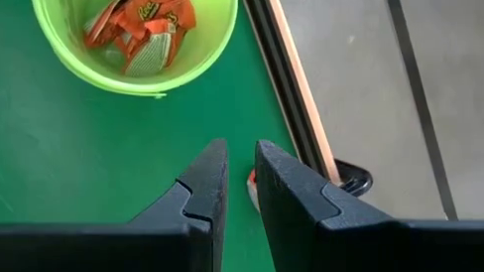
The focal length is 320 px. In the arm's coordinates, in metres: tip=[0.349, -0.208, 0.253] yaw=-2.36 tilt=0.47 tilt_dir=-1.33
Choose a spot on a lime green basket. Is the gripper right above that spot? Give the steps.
Lime green basket: pixel (198, 36)
Where the gripper would land: (167, 129)
Offset right in the image ≈ 0.022 m
Offset up in the image ≈ 0.091 m
Image right, in the arm's axes = (cos(yaw), sin(yaw)) = (cos(-2.36), sin(-2.36)) = (-0.710, -0.704)
Image up, in the arm's axes = (-sin(yaw), cos(yaw)) = (0.704, -0.710)
Move = offset right * image right + offset up * image up = 0.022 * (-0.710, -0.704) + 0.091 * (0.704, -0.710) = (0.048, -0.080) m
Target = tip + move = (0.349, -0.208) + (0.048, -0.080) = (0.397, -0.288) m
Distance to move = sqrt(0.048^2 + (-0.080)^2) = 0.093 m
Lined up (within 0.02 m)? 0.093 >= 0.02, so no
